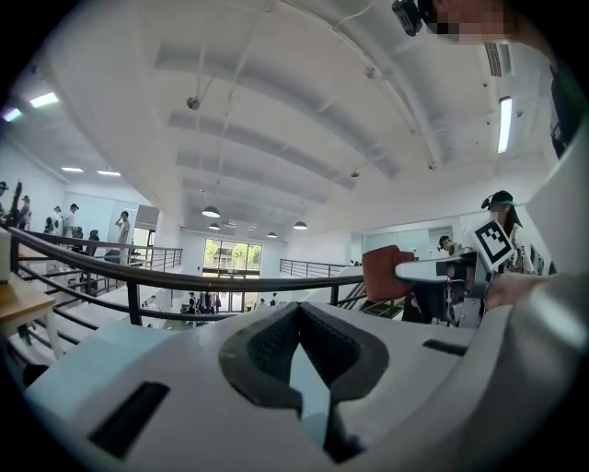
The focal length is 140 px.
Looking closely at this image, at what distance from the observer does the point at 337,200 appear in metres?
5.309

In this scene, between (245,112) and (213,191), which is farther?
(213,191)

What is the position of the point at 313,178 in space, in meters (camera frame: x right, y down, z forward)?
(0.607, -1.867, 4.530)

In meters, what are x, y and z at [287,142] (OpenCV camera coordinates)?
(-0.197, -2.278, 3.130)

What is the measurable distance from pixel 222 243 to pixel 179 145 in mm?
4809

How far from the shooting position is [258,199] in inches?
221.50

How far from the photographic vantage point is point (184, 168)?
3534 millimetres

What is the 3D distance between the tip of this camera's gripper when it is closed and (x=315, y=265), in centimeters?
594.7

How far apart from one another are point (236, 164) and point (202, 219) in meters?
3.613

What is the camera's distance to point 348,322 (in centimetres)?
7.2

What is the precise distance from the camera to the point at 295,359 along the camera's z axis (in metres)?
0.461

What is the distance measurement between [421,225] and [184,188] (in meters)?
8.759

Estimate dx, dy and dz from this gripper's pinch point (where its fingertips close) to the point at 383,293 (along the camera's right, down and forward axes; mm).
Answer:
(127, 40, 74)

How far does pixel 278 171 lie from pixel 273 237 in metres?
3.988

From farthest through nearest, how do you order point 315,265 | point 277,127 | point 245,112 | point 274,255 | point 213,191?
point 274,255, point 315,265, point 213,191, point 277,127, point 245,112

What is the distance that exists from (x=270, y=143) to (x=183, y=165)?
9.160 ft

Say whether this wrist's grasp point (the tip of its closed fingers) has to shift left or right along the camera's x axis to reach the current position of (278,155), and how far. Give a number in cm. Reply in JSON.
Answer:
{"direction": "left", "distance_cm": 45.2}

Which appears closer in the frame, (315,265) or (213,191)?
(213,191)

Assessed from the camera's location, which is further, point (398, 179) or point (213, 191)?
point (213, 191)

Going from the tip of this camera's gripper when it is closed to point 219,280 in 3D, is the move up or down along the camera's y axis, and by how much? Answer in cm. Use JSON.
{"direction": "down", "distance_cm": 21.7}

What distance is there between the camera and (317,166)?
393.1cm

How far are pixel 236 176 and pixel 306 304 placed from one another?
16.027 feet

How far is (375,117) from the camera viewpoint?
202.4cm

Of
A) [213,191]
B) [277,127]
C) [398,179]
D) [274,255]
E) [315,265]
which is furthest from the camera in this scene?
[274,255]

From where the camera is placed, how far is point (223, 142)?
115.81 inches

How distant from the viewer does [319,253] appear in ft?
19.442

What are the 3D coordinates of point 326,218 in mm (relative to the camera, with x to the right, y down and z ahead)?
(1285, -599, 5717)
